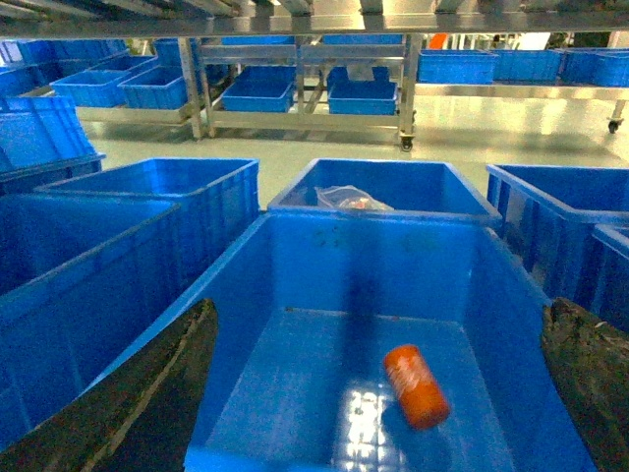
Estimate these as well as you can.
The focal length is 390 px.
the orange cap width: 0.044 metres.
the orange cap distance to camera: 0.424 metres.
